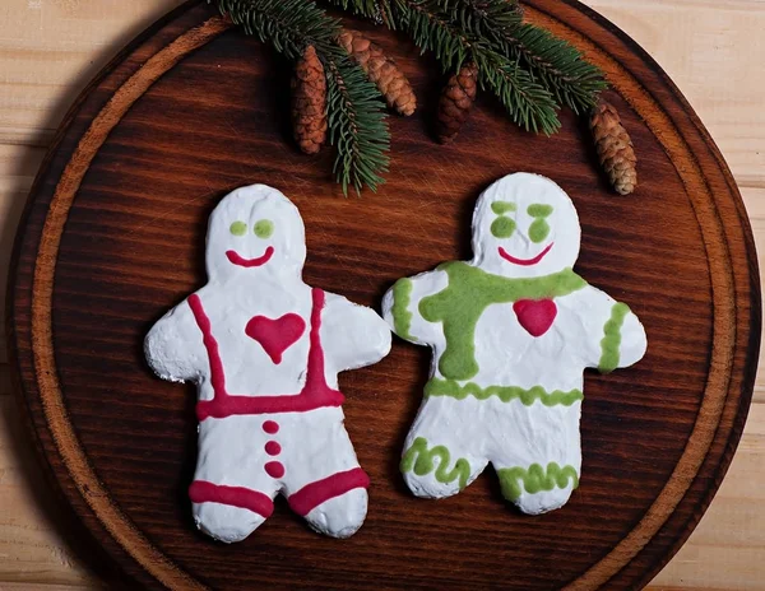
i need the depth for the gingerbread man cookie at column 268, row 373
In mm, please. I'd say 555 mm.
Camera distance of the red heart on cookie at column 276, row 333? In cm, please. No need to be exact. Somewhere near 55 cm.
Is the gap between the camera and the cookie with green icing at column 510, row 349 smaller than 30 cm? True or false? false
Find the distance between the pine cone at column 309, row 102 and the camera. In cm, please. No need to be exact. Around 55 cm.
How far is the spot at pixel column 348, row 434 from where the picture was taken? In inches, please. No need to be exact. 22 in from the camera.
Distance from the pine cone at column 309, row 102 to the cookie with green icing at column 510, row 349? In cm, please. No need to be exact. I'd say 12 cm.
